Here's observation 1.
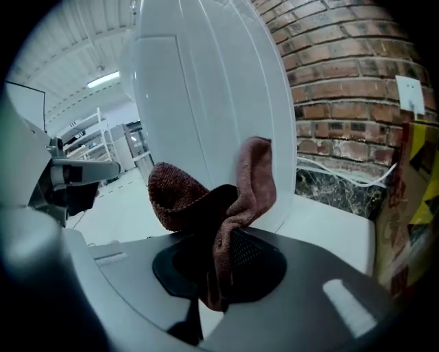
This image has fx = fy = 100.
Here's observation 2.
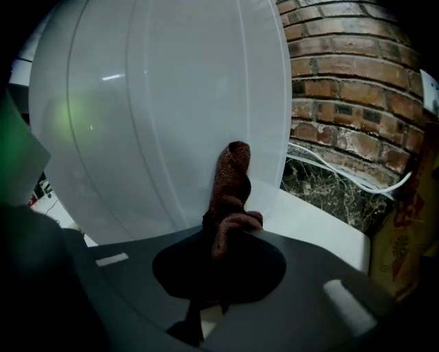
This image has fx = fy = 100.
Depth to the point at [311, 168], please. Approximately 23.2 centimeters.
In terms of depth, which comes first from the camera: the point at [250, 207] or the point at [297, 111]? The point at [250, 207] is closer.
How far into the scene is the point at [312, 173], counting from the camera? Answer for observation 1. The camera is 29.6 centimeters from the point at [312, 173].
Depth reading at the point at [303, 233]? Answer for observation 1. Roughly 22.5 centimeters from the viewpoint.
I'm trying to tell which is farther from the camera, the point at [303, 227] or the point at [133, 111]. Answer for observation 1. It's the point at [133, 111].
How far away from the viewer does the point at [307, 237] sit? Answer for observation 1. 20.8 centimeters.
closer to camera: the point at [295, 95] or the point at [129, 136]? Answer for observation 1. Looks like the point at [295, 95].
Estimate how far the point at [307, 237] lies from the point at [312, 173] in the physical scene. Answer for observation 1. It's about 21.4 centimeters.
